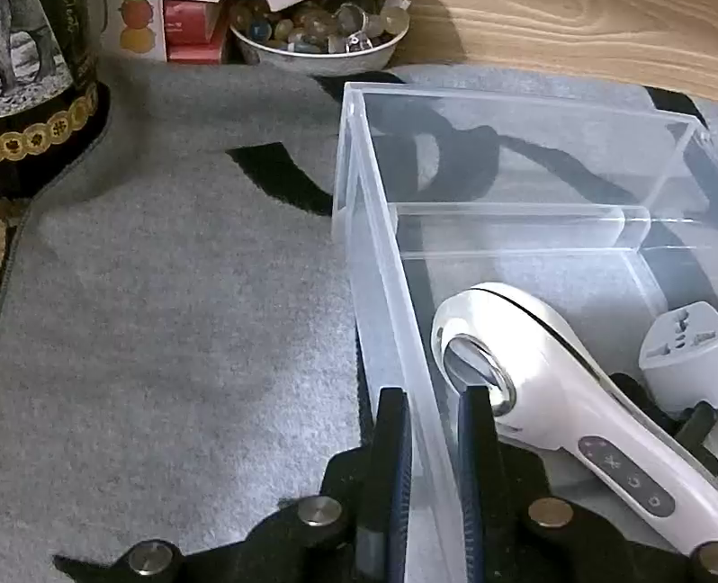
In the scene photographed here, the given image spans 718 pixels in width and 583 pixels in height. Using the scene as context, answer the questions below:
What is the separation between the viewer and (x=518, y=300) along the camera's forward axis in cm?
17.3

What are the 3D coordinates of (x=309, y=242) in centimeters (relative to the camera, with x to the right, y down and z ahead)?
(-2.1, -2.1, 23.5)

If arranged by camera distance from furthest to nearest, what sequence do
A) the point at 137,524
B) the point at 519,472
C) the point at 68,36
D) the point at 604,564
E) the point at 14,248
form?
the point at 14,248 > the point at 68,36 > the point at 137,524 > the point at 519,472 > the point at 604,564

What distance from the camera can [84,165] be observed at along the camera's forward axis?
217 millimetres

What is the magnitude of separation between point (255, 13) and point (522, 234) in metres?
0.187

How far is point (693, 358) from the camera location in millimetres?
171

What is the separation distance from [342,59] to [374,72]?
0.024 metres

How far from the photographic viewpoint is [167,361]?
0.196 m

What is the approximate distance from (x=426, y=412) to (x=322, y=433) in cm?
7.9

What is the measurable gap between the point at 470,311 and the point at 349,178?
0.059 m

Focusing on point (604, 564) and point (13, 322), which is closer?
point (604, 564)

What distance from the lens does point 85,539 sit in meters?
0.151

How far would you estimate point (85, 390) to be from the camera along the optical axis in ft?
0.606

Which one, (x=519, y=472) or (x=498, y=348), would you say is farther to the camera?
(x=498, y=348)

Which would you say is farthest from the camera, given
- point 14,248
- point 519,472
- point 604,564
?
point 14,248

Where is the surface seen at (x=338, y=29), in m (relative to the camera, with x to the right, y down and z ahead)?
(-0.014, -0.141, 0.275)

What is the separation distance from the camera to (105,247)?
0.221 meters

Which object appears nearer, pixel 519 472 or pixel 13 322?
pixel 519 472

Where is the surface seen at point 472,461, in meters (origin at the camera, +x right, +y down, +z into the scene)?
(0.019, 0.029, 0.090)

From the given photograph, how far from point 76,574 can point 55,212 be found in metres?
0.147

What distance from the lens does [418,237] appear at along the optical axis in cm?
23.8

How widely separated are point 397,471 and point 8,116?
202 millimetres

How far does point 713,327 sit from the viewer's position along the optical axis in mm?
173
